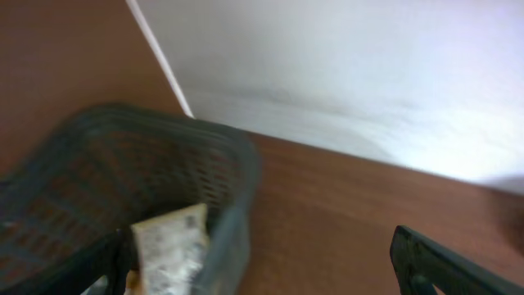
The lateral shift required before the jaws line up with the grey perforated bin at <132, 160> is 23 cm left.
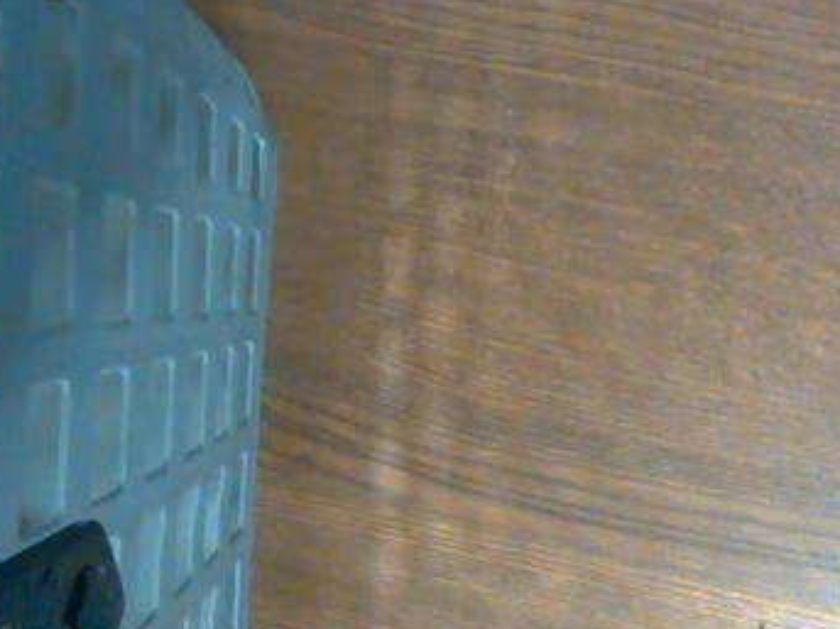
The lateral shift required before the jaws line up with the grey perforated bin at <3, 157> is 8 cm left.
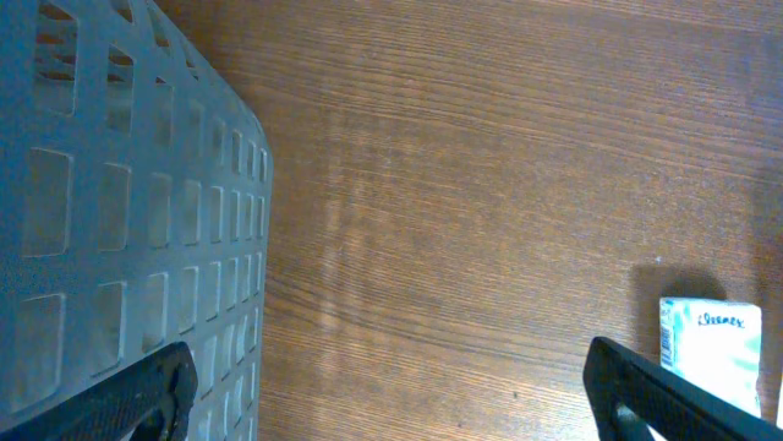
The lateral shift required before the jaws line up with the grey perforated bin at <137, 167> is 9 cm left.
